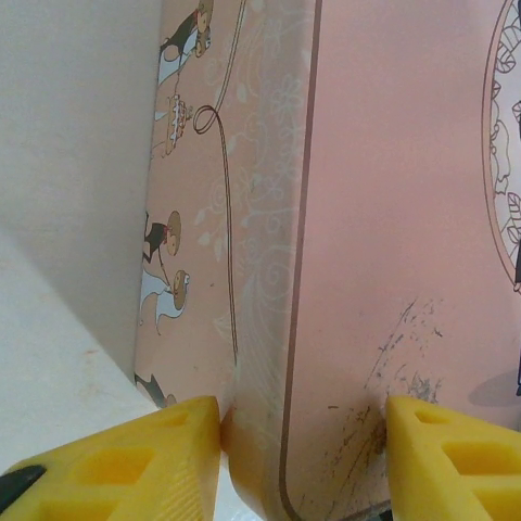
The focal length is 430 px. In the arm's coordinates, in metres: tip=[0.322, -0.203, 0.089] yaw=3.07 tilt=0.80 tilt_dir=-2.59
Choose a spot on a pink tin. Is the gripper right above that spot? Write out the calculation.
Pink tin: at (402, 217)
Spot straight below the gripper: (300, 418)
Gap right in the image: about 0.021 m
Gap up in the image: about 0.044 m
Image right, in the arm's axes = (cos(yaw), sin(yaw)) = (cos(3.07), sin(3.07)) = (-0.997, 0.072)
Image up, in the arm's axes = (-sin(yaw), cos(yaw)) = (-0.072, -0.997)
Move = gap right * image right + gap up * image up = 0.021 * (-0.997, 0.072) + 0.044 * (-0.072, -0.997) = (-0.024, -0.042) m
Target = tip + move = (0.322, -0.203) + (-0.024, -0.042) = (0.298, -0.245) m
Length of the move = sqrt((-0.024)^2 + (-0.042)^2) = 0.048 m
Lined up (within 0.02 m)? 0.048 >= 0.02, so no
